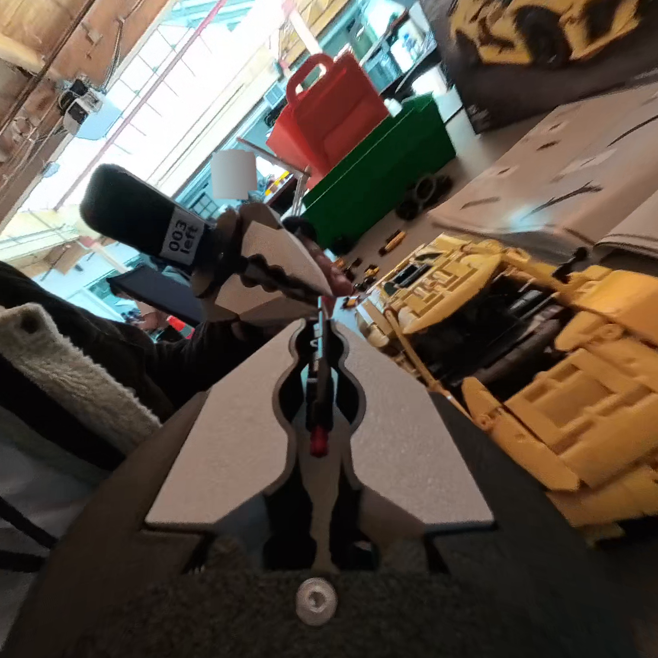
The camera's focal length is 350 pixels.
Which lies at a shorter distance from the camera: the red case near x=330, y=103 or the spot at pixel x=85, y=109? The red case near x=330, y=103.
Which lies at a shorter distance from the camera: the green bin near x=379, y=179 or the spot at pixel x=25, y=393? The spot at pixel x=25, y=393.
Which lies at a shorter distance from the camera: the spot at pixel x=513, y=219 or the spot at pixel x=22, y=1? The spot at pixel x=513, y=219.
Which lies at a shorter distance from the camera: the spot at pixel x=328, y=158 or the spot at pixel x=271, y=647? The spot at pixel x=271, y=647.
